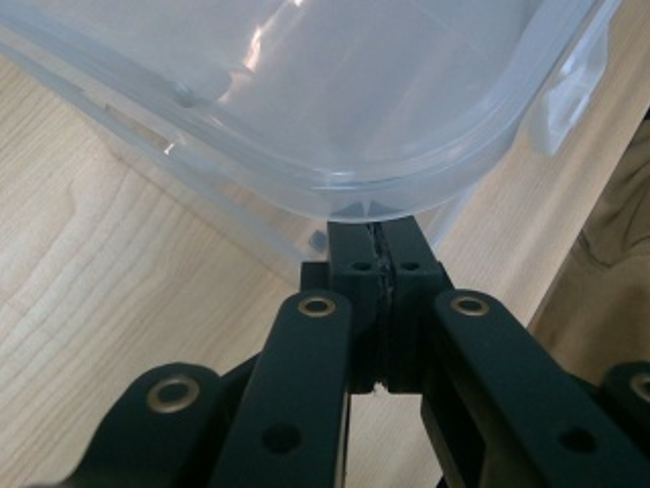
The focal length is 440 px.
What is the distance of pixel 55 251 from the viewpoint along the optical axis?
23.7 cm

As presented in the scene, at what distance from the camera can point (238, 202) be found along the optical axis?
253 millimetres

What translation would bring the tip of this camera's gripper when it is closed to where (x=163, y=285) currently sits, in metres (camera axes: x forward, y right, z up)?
(0.127, -0.099, -0.015)

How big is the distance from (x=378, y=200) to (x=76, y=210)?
0.195 m

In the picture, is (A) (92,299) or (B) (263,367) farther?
(A) (92,299)

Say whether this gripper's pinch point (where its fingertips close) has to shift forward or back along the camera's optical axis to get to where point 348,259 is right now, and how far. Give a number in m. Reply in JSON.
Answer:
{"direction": "back", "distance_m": 0.019}

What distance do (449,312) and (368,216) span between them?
4.8cm

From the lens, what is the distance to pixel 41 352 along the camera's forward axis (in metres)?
0.227

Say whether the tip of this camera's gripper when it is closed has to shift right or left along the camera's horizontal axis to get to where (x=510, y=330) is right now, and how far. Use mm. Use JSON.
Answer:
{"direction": "right", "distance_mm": 18}

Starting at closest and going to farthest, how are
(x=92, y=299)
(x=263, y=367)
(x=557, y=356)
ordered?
(x=263, y=367) < (x=92, y=299) < (x=557, y=356)

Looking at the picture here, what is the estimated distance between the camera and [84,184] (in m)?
0.245

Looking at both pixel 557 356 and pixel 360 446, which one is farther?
pixel 557 356

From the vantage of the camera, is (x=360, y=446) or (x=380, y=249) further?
(x=360, y=446)

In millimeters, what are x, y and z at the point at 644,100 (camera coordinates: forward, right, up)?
(301, 223, 100)

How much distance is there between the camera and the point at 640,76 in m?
0.303

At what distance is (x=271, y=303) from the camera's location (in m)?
0.245

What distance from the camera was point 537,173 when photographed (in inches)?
11.01

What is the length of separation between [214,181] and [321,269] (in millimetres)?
170

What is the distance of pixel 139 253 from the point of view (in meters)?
0.242

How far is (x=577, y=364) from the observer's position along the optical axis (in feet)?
0.836

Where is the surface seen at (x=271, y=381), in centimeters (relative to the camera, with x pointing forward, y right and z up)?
(6.1, -0.7, -1.9)

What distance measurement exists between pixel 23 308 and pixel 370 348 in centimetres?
21.8

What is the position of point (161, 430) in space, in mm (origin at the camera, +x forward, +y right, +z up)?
(54, -20, -23)

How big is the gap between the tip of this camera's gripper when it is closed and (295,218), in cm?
14.6

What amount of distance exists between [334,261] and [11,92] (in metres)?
0.254

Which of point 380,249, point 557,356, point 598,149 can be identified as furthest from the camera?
point 598,149

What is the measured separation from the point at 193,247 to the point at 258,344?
0.065m
